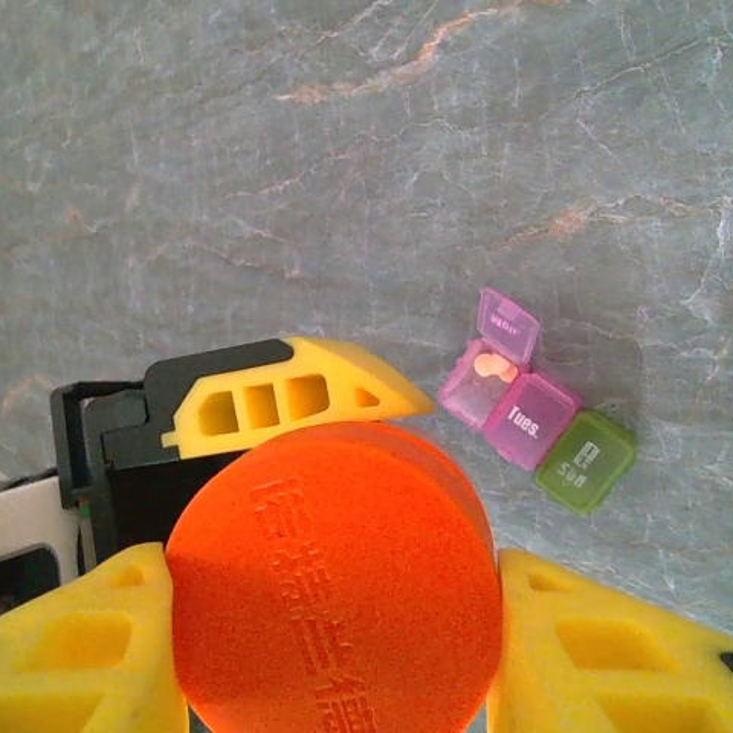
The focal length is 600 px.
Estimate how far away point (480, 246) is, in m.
0.29
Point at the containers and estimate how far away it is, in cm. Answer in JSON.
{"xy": [512, 400], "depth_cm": 27.3}
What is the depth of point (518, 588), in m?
0.08
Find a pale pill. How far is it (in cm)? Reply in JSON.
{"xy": [494, 371], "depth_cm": 28.2}
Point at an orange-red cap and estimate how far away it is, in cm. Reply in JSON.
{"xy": [329, 581], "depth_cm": 7.9}
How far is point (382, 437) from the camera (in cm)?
8.4
